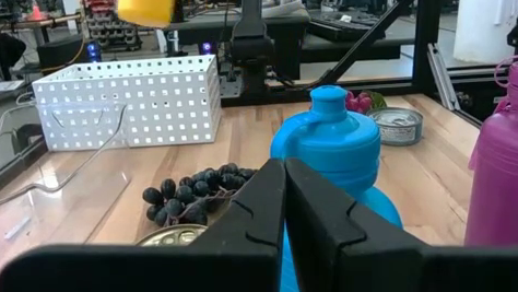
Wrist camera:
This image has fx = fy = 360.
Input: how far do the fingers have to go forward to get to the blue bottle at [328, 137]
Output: ~6.6 centimetres.
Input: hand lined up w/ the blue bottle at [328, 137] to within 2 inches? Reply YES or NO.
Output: YES.
